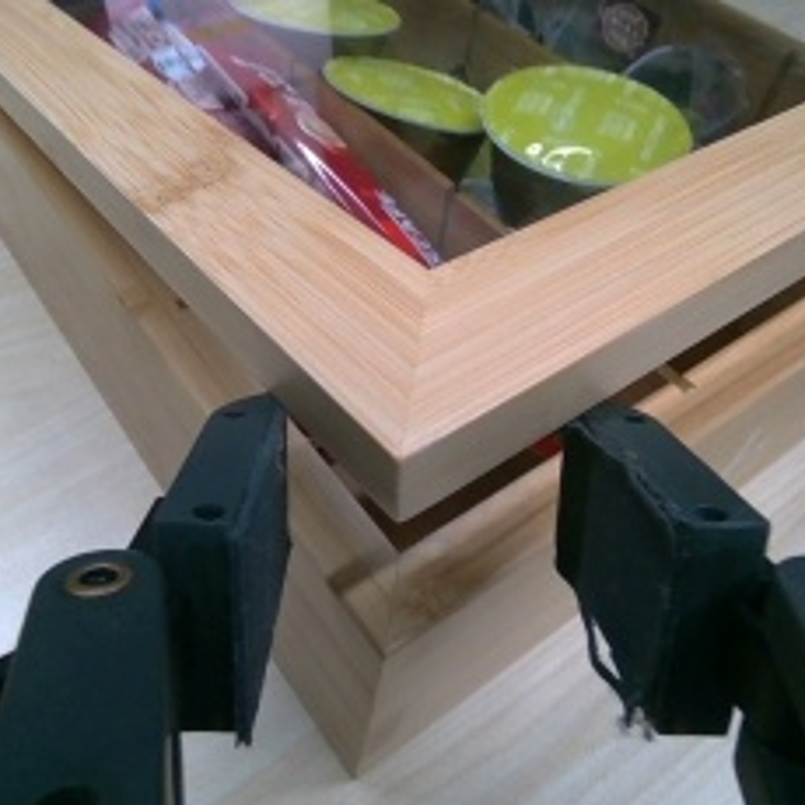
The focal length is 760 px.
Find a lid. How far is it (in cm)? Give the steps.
Pixel: (582, 124)
Opposite edges: (488, 126), (687, 126)
Size in pixels = 687 - 488 = 199 px
Real size ≈ 5.2 cm
Depth = focal length × real size / size in pixels = 760 × 5.2 / 199 = 19.9 cm
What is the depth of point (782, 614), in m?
0.066
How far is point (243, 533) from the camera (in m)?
0.072
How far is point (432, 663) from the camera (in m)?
0.136
